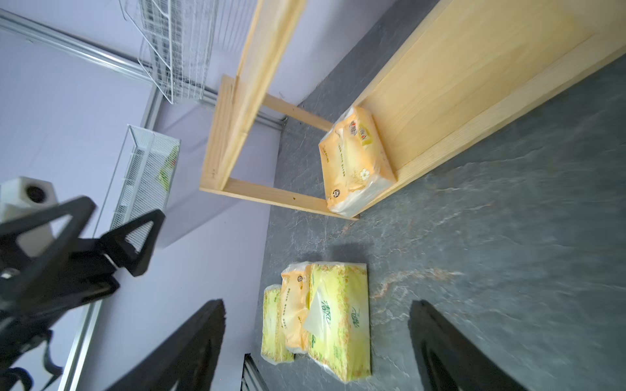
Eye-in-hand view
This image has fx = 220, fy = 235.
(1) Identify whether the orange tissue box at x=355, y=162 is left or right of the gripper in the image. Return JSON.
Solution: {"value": "right"}
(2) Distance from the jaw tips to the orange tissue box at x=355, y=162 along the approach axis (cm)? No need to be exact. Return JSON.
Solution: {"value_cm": 20}
